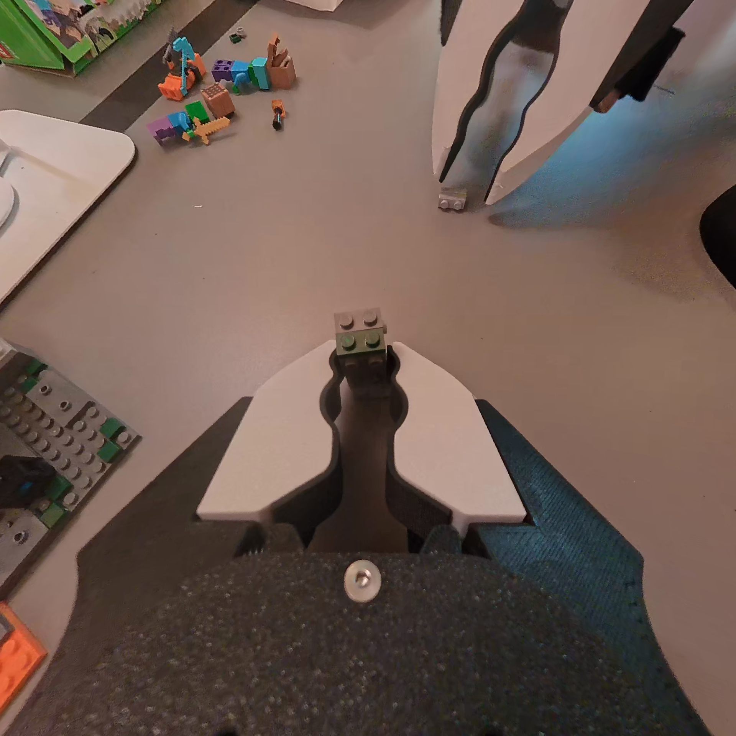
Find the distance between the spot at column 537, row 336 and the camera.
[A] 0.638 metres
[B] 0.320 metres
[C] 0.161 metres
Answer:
[C] 0.161 metres
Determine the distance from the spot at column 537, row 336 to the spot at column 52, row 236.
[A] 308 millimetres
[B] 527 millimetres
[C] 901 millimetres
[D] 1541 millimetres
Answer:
[A] 308 millimetres
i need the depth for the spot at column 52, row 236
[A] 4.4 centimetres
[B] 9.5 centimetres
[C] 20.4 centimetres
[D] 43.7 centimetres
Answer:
[C] 20.4 centimetres
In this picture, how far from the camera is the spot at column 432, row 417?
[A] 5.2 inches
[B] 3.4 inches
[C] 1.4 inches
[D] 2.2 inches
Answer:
[B] 3.4 inches
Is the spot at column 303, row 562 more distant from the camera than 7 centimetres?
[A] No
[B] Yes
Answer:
[A] No
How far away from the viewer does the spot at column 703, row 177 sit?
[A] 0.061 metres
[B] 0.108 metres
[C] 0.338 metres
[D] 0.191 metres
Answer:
[D] 0.191 metres
